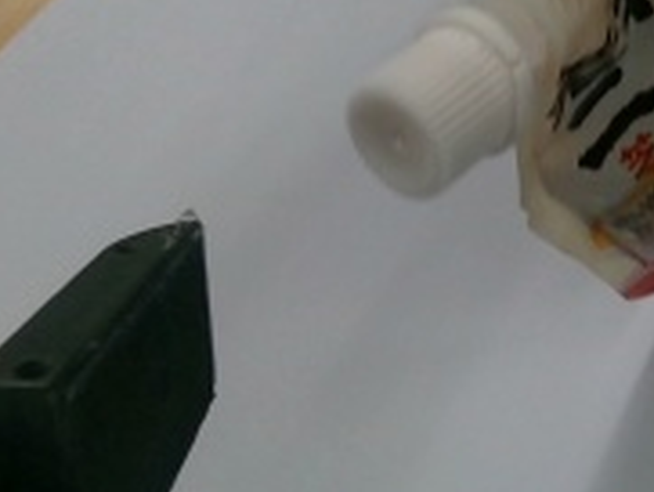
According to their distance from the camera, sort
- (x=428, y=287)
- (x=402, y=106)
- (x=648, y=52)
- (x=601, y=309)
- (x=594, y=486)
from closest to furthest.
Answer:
1. (x=402, y=106)
2. (x=648, y=52)
3. (x=594, y=486)
4. (x=601, y=309)
5. (x=428, y=287)

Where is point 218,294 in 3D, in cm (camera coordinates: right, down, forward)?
(-4.1, 1.9, 30.9)

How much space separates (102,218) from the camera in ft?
1.125

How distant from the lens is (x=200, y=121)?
0.355m

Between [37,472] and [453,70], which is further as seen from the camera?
[453,70]

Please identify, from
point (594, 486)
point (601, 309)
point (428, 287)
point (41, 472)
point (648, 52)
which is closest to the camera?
point (41, 472)

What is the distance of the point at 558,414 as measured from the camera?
0.821 feet

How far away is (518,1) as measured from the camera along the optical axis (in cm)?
9.8

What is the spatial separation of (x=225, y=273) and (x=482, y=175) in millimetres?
107

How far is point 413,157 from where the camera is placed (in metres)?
0.096

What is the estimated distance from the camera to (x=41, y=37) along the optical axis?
0.412m

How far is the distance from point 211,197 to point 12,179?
101mm

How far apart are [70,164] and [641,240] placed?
27.4 centimetres

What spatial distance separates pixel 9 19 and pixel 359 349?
308mm

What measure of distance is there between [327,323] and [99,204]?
122 mm

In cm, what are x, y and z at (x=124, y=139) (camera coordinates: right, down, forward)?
(-9.0, -4.8, 36.2)

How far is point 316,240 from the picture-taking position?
0.309 meters

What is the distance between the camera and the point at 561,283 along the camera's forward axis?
0.890 feet

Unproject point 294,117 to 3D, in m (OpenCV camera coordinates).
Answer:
(-0.013, -0.056, 0.341)

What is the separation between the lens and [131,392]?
0.081 metres

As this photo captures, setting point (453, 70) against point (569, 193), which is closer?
point (453, 70)

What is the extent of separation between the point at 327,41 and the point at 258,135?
57mm

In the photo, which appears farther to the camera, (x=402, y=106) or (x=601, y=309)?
(x=601, y=309)
